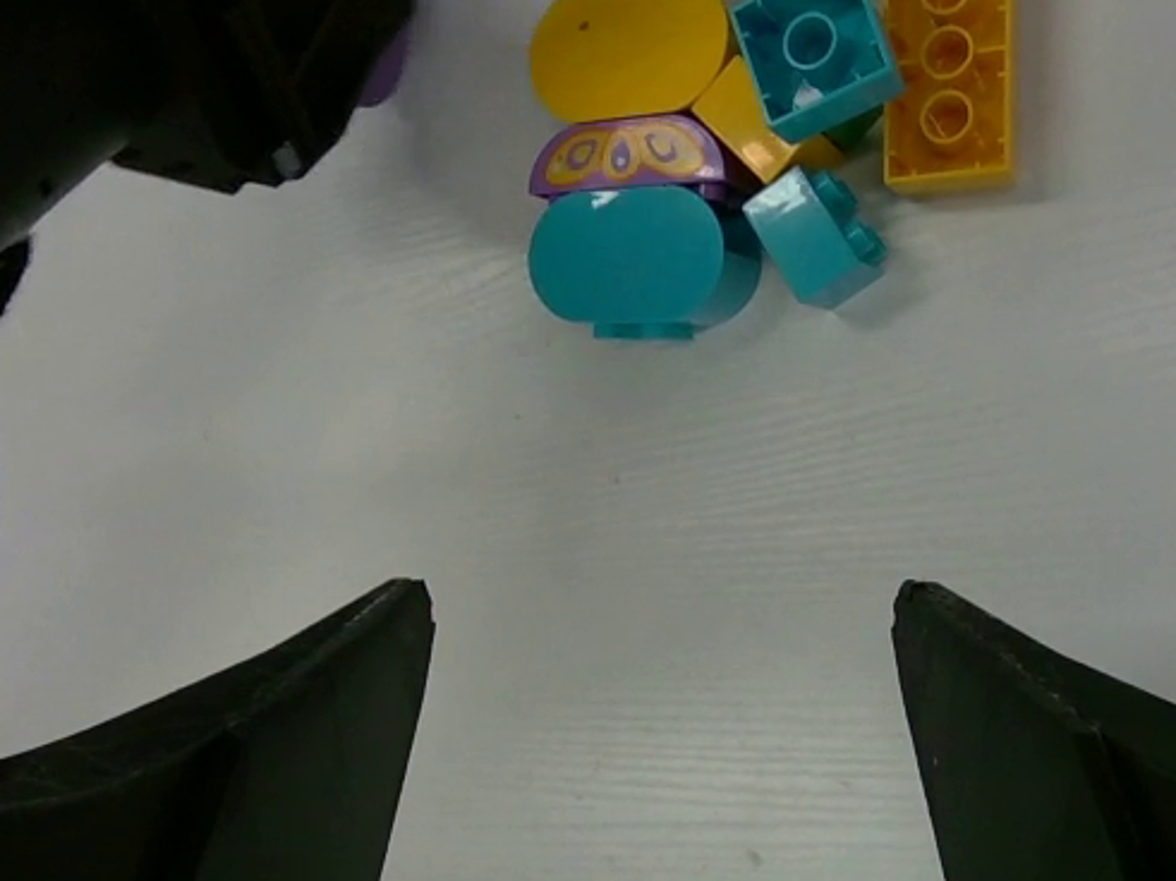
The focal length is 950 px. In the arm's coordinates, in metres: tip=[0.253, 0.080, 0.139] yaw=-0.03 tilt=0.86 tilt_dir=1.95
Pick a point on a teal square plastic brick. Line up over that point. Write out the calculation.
Teal square plastic brick: pixel (817, 51)
Where the gripper would land: (867, 499)
Gap right in the image ≈ -0.001 m
Gap up in the image ≈ 0.113 m
Image right, in the arm's axes = (cos(yaw), sin(yaw)) = (cos(-0.03), sin(-0.03)) = (1.000, -0.030)
Image up, in the arm's axes = (-sin(yaw), cos(yaw)) = (0.030, 1.000)
Move = gap right × image right + gap up × image up = -0.001 × (1.000, -0.030) + 0.113 × (0.030, 1.000) = (0.002, 0.113) m
New position = tip + move = (0.253, 0.080) + (0.002, 0.113) = (0.255, 0.193) m
Distance to move = √(0.002² + 0.113²) = 0.113 m
Already lined up (within 0.02 m)? 0.113 ≥ 0.02, so no
